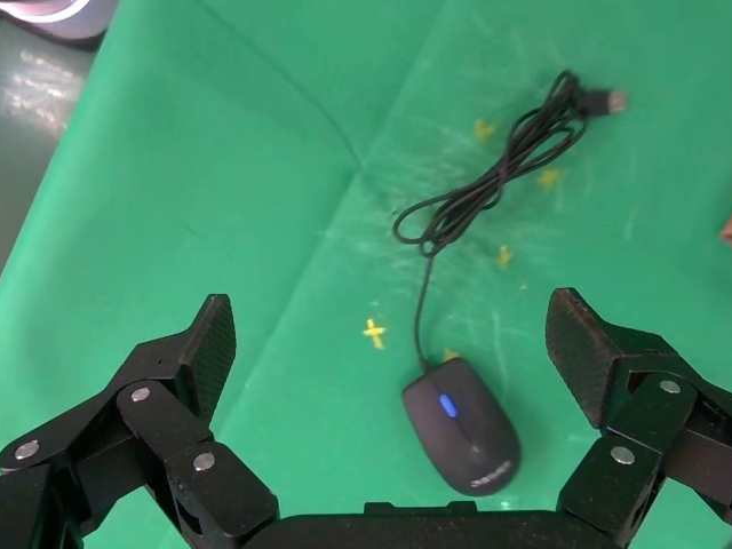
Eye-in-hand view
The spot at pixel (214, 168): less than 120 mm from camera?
Nope.
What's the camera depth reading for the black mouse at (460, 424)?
About 336 mm.
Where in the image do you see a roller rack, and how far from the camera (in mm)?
I can't tell, because I don't see any roller rack.
